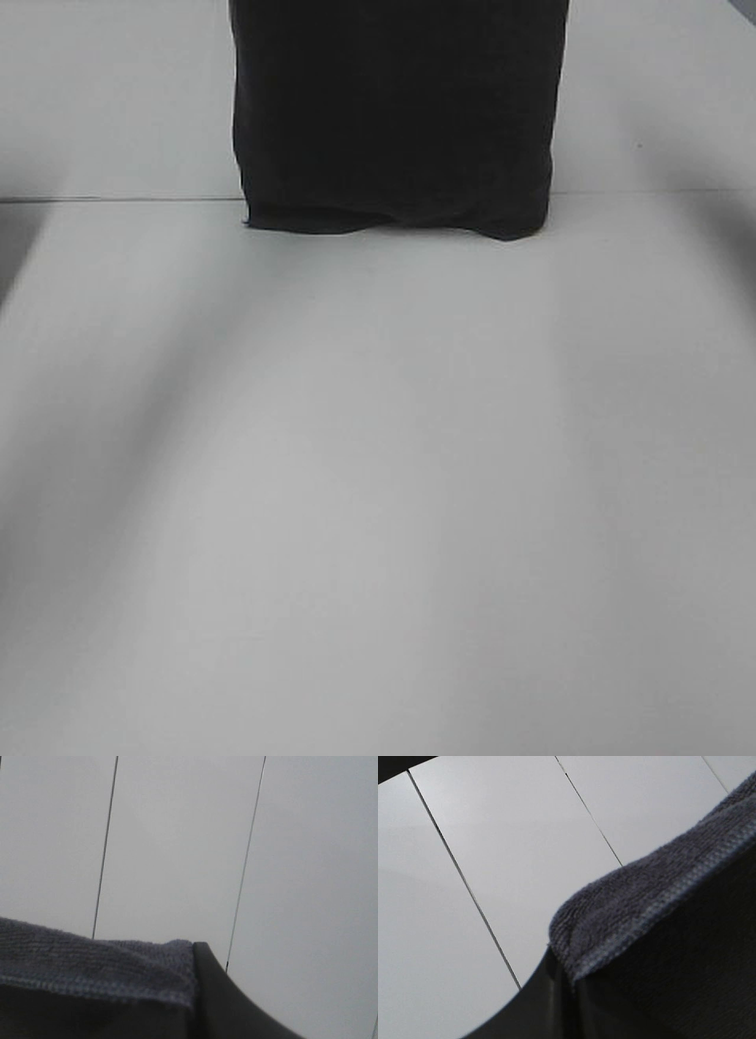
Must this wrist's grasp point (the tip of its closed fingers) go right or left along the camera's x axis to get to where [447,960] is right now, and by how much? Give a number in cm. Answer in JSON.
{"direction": "left", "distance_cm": 27.7}

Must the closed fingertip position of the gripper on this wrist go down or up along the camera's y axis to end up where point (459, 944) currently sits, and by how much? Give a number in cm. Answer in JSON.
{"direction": "down", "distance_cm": 11.1}

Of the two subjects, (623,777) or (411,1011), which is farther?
(623,777)

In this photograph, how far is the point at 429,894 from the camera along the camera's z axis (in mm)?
728

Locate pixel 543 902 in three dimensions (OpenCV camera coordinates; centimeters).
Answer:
(-5.8, 4.5, 73.9)

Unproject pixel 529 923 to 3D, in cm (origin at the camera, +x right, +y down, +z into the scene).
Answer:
(-9.2, 9.7, 72.2)

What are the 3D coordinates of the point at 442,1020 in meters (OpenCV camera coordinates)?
(-0.269, 0.296, 0.640)

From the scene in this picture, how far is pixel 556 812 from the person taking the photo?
2.672ft

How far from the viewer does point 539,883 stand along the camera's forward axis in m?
0.755

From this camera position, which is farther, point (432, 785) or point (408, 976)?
point (432, 785)

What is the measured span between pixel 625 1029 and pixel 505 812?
31.35 inches

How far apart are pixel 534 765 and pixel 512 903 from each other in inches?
16.12

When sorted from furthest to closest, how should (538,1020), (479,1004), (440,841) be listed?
(440,841), (479,1004), (538,1020)

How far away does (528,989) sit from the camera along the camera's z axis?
0.266 ft

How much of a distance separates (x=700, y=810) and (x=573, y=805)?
1.197 ft

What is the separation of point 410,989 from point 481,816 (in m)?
0.461

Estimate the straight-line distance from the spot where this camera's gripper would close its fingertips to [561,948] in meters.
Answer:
0.019

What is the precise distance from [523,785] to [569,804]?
143mm

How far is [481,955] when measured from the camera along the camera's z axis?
27.29 inches

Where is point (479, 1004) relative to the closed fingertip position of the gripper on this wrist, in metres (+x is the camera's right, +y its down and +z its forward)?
(-0.191, 0.233, 0.527)

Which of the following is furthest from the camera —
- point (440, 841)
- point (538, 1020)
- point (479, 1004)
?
point (440, 841)

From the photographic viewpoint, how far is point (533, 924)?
72.0cm

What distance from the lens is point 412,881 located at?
735 mm

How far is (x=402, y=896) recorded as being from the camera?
28.49 inches

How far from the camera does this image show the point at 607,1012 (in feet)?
0.227

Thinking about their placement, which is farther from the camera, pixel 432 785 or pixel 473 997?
pixel 432 785

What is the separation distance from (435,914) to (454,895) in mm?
63
